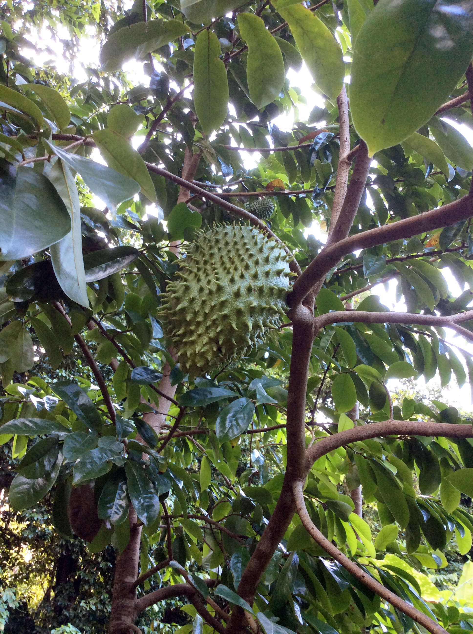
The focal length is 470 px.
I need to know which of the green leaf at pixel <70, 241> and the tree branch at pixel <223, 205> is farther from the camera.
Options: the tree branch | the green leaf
the tree branch
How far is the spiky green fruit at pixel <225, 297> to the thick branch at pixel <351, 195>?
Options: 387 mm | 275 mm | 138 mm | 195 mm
195 mm
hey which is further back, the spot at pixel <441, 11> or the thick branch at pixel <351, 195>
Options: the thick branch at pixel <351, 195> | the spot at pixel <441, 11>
the thick branch at pixel <351, 195>
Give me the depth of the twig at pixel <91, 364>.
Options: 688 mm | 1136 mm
688 mm
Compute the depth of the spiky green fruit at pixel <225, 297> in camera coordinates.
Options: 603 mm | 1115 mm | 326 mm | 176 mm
603 mm
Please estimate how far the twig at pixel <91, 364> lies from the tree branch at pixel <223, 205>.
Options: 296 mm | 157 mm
296 mm
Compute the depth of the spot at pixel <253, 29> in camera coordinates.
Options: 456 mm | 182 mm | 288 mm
456 mm
